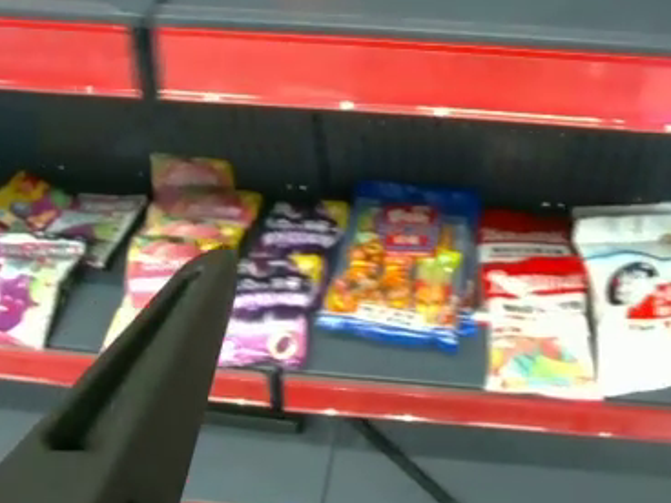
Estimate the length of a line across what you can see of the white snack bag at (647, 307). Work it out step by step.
Actual span ≈ 20.9 cm
Edge pixels: (632, 216), (661, 389)
Apparent span = sqrt((661 - 632)^2 + (389 - 216)^2) = 175 px
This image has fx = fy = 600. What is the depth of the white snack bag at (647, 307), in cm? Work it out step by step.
Depth = focal length * actual span / apparent span = 600 * 20.9 / 175 = 71.7 cm
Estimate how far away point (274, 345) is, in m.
0.66
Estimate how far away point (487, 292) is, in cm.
68.5
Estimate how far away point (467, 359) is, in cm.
66.6
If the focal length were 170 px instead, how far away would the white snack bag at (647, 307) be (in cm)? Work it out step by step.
Depth = focal length * actual span / apparent span = 170 * 20.9 / 175 = 20.3 cm
